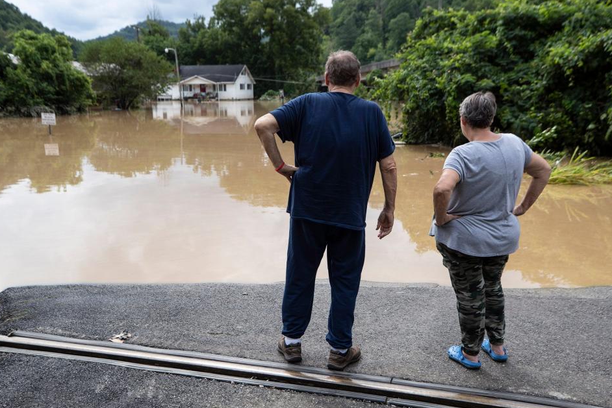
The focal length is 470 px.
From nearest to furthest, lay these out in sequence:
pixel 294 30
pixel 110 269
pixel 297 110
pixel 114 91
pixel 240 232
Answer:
pixel 297 110
pixel 110 269
pixel 240 232
pixel 114 91
pixel 294 30

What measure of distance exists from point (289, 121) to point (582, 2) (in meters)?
12.2

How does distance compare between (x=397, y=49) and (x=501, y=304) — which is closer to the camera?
(x=501, y=304)

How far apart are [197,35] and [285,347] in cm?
7993

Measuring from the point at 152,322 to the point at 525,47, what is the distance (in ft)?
41.8

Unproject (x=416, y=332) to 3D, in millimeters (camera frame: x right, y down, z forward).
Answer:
(795, 927, 3431)

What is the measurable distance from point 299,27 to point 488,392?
2587 inches

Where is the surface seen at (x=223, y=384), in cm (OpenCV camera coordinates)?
(-49, 107, 281)

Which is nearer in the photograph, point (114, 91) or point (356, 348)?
point (356, 348)

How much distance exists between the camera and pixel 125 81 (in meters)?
39.3

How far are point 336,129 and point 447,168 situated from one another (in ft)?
2.26

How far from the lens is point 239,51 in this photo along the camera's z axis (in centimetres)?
7207

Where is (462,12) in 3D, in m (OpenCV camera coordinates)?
(5.26, -6.41, 15.94)

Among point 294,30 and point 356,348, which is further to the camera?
point 294,30

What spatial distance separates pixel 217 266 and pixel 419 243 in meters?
2.75

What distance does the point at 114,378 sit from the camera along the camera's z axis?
2853mm

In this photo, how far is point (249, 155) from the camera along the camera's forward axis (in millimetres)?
14427

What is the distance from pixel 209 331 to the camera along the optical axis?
3.42 meters

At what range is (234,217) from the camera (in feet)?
25.4

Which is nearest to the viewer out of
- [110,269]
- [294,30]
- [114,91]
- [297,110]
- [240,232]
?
[297,110]

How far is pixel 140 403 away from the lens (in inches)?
104

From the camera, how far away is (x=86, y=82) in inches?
1326

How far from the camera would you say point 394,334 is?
340cm
